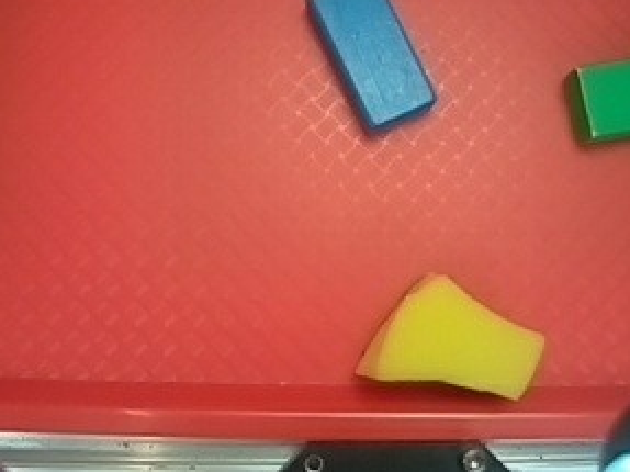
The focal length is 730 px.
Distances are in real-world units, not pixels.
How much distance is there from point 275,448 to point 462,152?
0.453 ft

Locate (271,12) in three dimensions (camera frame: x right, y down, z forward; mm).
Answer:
(-18, -91, 294)

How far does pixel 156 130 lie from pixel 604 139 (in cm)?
18.1

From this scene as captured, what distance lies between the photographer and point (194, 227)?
287 millimetres

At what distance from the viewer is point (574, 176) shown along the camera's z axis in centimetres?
29.1

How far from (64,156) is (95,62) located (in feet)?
0.132

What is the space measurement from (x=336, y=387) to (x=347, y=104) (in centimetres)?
11.2

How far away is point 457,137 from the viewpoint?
0.955 ft

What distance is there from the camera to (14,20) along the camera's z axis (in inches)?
11.52

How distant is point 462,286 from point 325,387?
67mm

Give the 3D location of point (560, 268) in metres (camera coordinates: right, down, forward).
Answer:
(0.098, 0.013, 0.288)

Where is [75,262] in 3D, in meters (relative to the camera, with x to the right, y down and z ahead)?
(-0.094, 0.010, 0.286)

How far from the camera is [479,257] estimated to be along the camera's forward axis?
0.944ft

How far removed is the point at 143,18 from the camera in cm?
29.3

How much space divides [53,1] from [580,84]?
0.709 ft

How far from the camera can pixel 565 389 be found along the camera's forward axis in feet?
0.925

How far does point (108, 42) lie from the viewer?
11.50 inches

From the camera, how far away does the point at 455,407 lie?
0.882 ft
